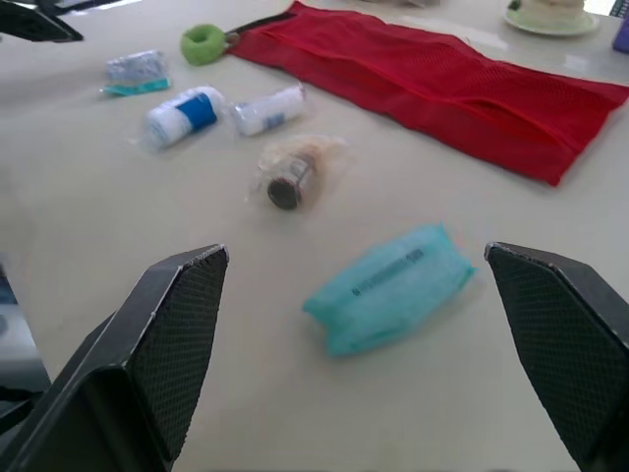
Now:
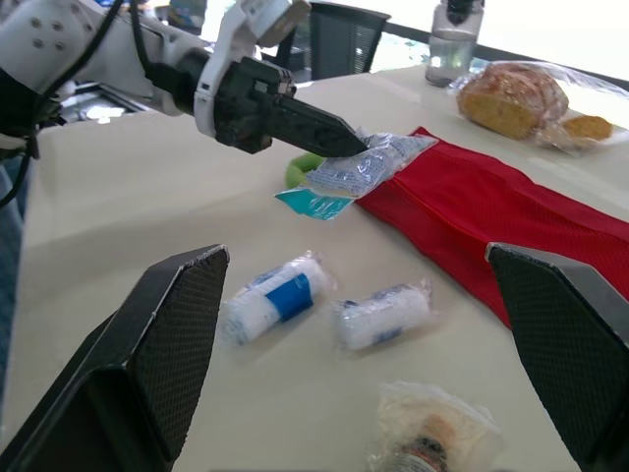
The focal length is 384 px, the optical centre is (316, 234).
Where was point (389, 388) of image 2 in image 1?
[278, 149]
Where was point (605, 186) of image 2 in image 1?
[442, 22]
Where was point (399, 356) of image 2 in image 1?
[285, 133]
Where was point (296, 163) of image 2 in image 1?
[188, 35]
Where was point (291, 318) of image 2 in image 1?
[201, 129]
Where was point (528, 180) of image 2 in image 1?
[381, 22]
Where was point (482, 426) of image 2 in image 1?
[341, 153]
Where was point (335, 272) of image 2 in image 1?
[232, 100]
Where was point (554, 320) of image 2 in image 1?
on the gripper
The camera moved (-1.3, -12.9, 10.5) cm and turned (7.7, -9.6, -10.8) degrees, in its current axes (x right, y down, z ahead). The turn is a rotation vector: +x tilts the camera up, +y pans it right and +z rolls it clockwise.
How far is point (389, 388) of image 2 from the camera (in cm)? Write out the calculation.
Same point in image 1: (278, 149)
Lens distortion: small
Corrected for the turn = (278, 149) rotated by (-7.7, 9.6, 10.8) degrees = (354, 202)
Disparity in y = 202 - 388 = -186 px
Pixels from centre = 202 - 234 = -32 px
Depth = (focal length · move down - pixels from centre · move ahead) / disparity = (384 · (-12.9) - (-32) · 10.5) / (-186) = (-4953.6 - (-336)) / (-186) = -4617.6 / (-186) = 24.8 cm
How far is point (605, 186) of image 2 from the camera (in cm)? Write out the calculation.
Same point in image 1: (442, 22)
Lens distortion: small
Corrected for the turn = (442, 22) rotated by (-7.7, 9.6, 10.8) degrees = (542, 104)
Disparity in y = 104 - 186 = -82 px
Pixels from centre = 104 - 234 = -130 px
Depth = (focal length · move down - pixels from centre · move ahead) / disparity = (384 · (-12.9) - (-130) · 10.5) / (-82) = (-4953.6 - (-1365)) / (-82) = -3588.6 / (-82) = 43.8 cm
